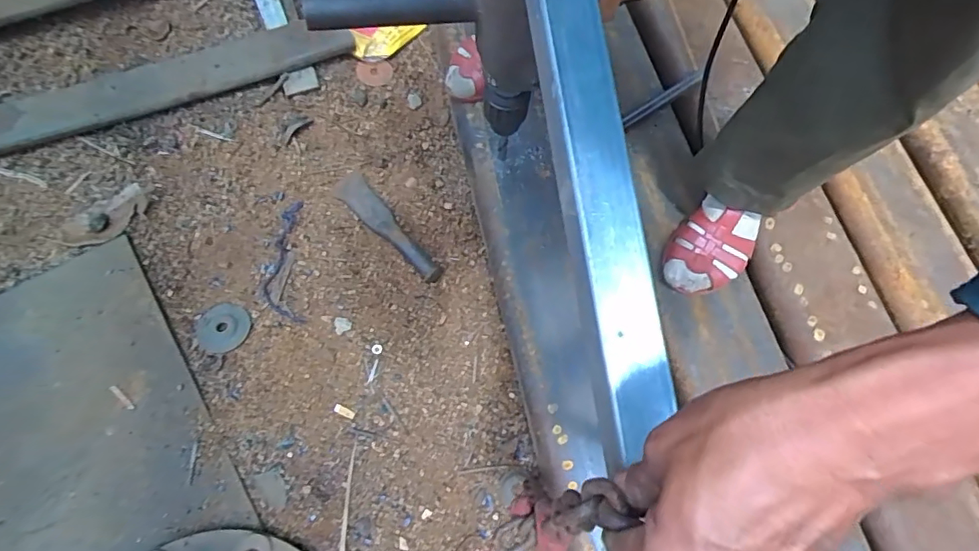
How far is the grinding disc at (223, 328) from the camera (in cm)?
76.7
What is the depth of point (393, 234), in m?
0.81
